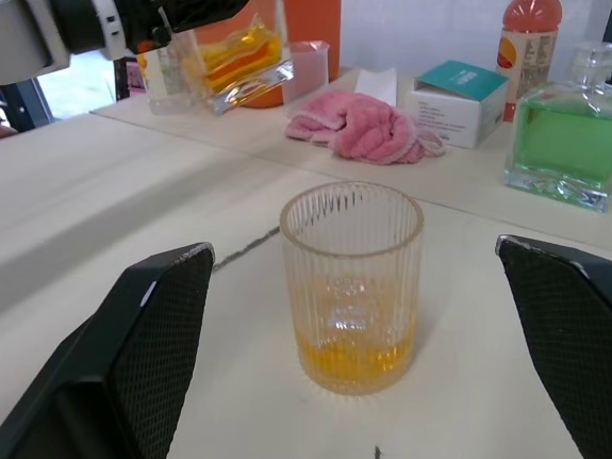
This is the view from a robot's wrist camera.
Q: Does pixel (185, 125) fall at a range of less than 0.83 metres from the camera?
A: Yep
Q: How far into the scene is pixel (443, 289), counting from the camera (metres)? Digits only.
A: 0.277
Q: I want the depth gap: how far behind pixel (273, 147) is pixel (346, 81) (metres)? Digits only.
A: 0.217
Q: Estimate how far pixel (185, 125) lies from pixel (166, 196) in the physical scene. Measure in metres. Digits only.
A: 0.208
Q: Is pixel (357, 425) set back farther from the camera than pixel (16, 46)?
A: Nope
